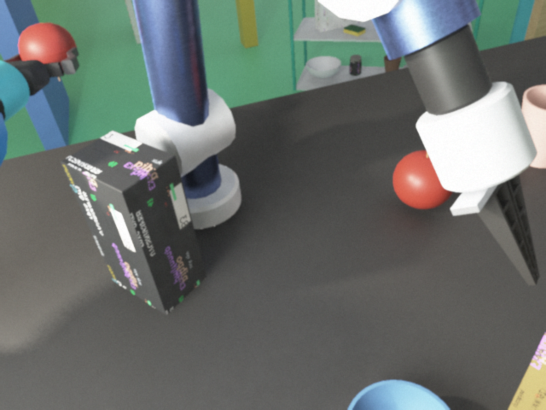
how far is the spot at (130, 288) from the box at (138, 217) in real life
No need to be exact. Spell it out. Answer: Fourteen centimetres
Estimate the camera's range to the box at (138, 217). No need to be exact. Spell it out. Answer: Forty-three centimetres
What's the z-distance of the spot at (336, 327) from the camera? No need to be exact. Spell it out. Answer: Forty-eight centimetres
Can you estimate how far the spot at (153, 380) is from the spot at (0, 30)? No need to be exact. Spell it out. Answer: One hundred eighty-one centimetres
